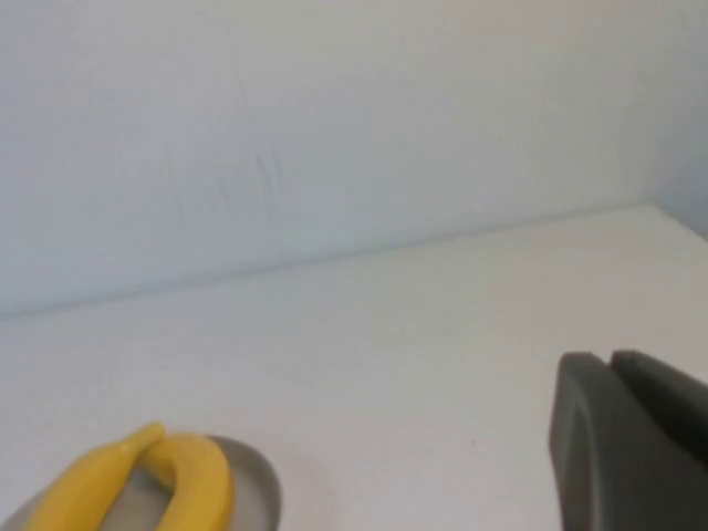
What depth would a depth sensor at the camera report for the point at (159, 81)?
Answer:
23.1 in
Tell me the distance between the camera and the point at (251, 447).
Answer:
18.1 in
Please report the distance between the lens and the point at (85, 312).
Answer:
28.8 in
